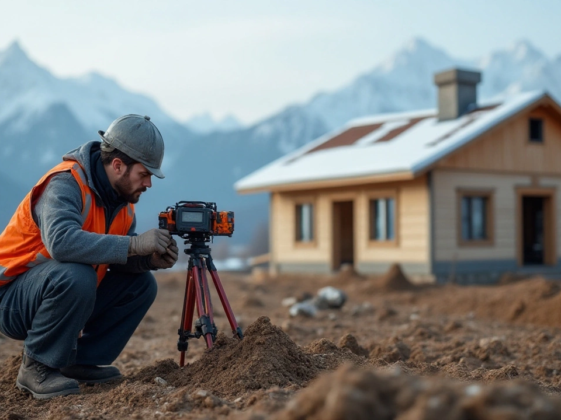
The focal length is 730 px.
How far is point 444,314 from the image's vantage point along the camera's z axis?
1008cm

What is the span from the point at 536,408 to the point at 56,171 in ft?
9.67

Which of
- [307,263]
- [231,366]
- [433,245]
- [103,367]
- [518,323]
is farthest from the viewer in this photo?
[307,263]

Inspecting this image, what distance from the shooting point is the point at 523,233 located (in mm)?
19084

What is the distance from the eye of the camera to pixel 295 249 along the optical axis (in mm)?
17703

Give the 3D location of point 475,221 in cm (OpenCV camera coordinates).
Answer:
(418, 26, 1549)

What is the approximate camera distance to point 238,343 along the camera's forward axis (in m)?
3.91

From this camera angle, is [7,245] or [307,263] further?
[307,263]

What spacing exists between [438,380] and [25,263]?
2.62 metres

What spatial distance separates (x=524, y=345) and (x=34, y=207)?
14.1 ft

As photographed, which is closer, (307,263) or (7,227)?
(7,227)

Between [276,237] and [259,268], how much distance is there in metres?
2.75

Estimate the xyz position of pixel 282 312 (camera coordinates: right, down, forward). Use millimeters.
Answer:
(30, 1443, 10265)

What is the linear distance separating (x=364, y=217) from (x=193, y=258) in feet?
38.9

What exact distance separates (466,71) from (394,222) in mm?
4581

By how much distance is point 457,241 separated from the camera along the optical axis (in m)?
14.8

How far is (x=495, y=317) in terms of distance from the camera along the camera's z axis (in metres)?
9.32

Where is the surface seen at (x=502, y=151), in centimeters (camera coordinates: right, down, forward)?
(485, -128, 1572)

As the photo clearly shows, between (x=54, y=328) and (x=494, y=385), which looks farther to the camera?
(x=54, y=328)

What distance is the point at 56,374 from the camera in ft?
13.3

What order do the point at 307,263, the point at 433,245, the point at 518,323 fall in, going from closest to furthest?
the point at 518,323, the point at 433,245, the point at 307,263

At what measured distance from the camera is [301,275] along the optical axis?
17244 millimetres

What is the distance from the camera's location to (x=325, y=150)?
61.9ft
